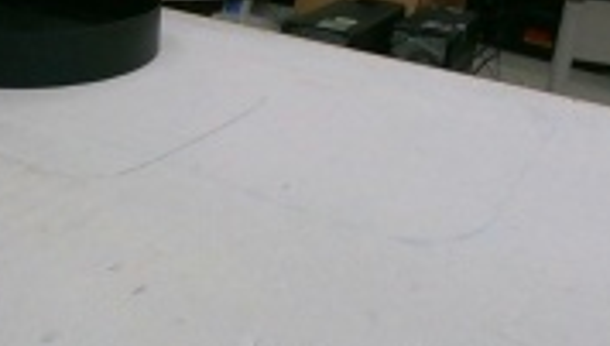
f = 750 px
Give me the difference in range between the surface at [340, 155] and the surface at [90, 327], the first being farther.
a: 56.7 centimeters
b: 5.6 centimeters
c: 12.1 centimeters
d: 26.1 centimeters
Answer:
c
Give me the difference in range between the surface at [15, 145] and the surface at [258, 340], the first being farther.
a: 17.2 centimeters
b: 29.3 centimeters
c: 10.0 centimeters
d: 50.1 centimeters
Answer:
c
From the camera's point of view, which is nearer: the surface at [433, 152] or the surface at [159, 46]?
a: the surface at [433, 152]
b: the surface at [159, 46]
Answer:
a
Estimate, in the real 3D scene, the distance from the surface at [15, 145] to the surface at [179, 77].
a: 4.2 centimeters
b: 20.0 centimeters
c: 7.1 centimeters
d: 11.9 centimeters
Answer:
d
What's the depth to the surface at [179, 77]?
a: 40.7 centimeters
b: 59.0 centimeters
Answer:
a
